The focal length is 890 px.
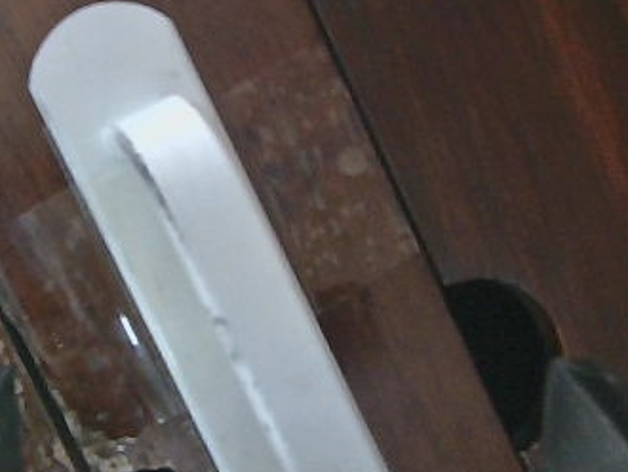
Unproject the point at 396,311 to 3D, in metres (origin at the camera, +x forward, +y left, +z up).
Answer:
(0.185, -0.016, -0.015)

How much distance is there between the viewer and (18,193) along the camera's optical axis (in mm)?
160

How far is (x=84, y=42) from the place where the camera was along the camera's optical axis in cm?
15.7

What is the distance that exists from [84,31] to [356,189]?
0.062 metres

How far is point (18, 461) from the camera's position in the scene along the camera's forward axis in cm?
13.9

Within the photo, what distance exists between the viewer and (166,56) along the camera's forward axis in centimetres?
16.2

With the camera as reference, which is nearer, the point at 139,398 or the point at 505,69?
the point at 139,398

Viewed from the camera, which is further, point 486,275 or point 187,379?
point 486,275

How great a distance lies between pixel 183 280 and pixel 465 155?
66 millimetres

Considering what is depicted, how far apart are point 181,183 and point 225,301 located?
1.9cm

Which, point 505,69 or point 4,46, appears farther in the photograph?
point 505,69

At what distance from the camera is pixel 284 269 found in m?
0.141

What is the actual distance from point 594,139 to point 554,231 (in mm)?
22

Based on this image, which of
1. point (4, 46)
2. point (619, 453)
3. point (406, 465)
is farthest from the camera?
point (406, 465)

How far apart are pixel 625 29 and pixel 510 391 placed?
81 mm

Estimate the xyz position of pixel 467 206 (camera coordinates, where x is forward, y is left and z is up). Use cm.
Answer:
(18.9, -3.1, 0.6)

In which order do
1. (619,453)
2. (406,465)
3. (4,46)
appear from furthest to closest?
1. (406,465)
2. (4,46)
3. (619,453)

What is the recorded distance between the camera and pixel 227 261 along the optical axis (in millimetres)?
137

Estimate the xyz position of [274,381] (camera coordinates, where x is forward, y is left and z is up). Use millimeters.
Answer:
(141, 6, -22)

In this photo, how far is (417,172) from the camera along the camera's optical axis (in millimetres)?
185

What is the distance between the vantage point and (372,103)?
0.181 m

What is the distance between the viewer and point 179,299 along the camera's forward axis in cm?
16.2
